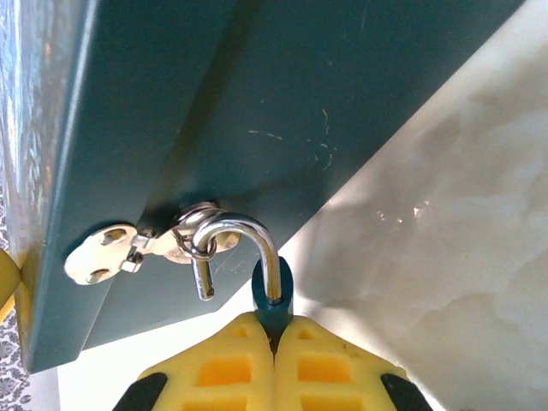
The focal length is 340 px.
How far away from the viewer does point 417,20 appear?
0.06 meters

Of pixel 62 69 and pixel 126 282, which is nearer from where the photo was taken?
pixel 62 69

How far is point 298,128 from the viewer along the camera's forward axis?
72 millimetres

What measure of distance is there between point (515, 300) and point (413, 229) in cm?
2.6

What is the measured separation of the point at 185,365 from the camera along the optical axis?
6.7cm

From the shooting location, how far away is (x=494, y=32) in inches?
2.76

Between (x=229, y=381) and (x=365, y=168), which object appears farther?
(x=365, y=168)

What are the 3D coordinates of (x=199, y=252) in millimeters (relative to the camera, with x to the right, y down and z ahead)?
(-17, 10, 79)

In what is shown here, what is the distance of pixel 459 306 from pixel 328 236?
0.136ft

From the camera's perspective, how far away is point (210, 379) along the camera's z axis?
7.0 cm

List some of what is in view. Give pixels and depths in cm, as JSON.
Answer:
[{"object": "metal hasp", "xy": [98, 253], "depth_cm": 7.1}, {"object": "padlock", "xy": [275, 294], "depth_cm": 8.6}, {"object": "blue painted box", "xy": [257, 103], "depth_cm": 6.1}]

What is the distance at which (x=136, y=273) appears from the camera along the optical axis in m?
0.10

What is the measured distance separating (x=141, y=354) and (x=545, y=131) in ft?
0.86

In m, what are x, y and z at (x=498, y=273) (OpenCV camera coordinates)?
(0.048, 0.014, 0.072)

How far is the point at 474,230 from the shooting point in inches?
2.95

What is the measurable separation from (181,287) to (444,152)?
0.09 meters

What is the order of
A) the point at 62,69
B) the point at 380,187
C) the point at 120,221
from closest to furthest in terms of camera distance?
1. the point at 62,69
2. the point at 120,221
3. the point at 380,187

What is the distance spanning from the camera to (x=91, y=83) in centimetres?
4.3
